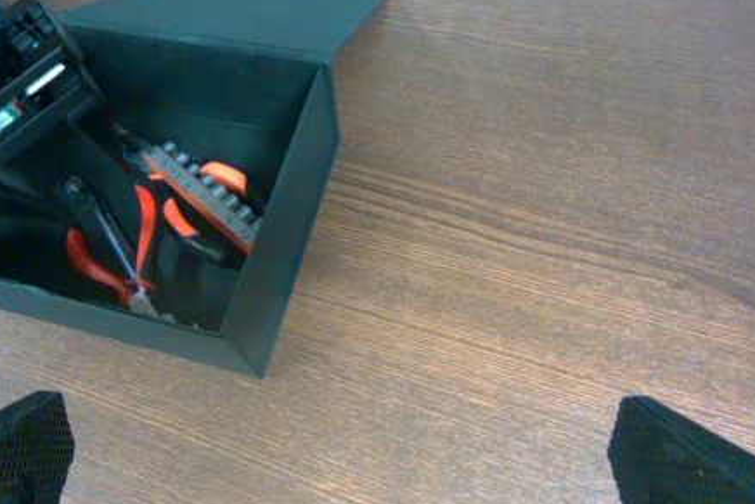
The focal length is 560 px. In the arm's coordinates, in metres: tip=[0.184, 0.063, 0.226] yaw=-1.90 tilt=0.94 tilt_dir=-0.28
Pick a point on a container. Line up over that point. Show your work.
Container: at (284, 238)
Going straight down, the gripper lands at: (372, 496)
Offset right in the image ≈ -0.048 m
Offset up in the image ≈ 0.134 m
Image right, in the arm's axes = (cos(yaw), sin(yaw)) = (cos(-1.90), sin(-1.90)) = (-0.323, -0.946)
Image up, in the arm's axes = (-sin(yaw), cos(yaw)) = (0.946, -0.323)
Move = offset right × image right + offset up × image up = -0.048 × (-0.323, -0.946) + 0.134 × (0.946, -0.323) = (0.142, 0.002) m
New position = tip + move = (0.184, 0.063) + (0.142, 0.002) = (0.326, 0.065) m
Length of the move = √(0.142² + 0.002²) = 0.142 m
Lined up before the move (within 0.02 m)? 0.142 ≥ 0.02, so no
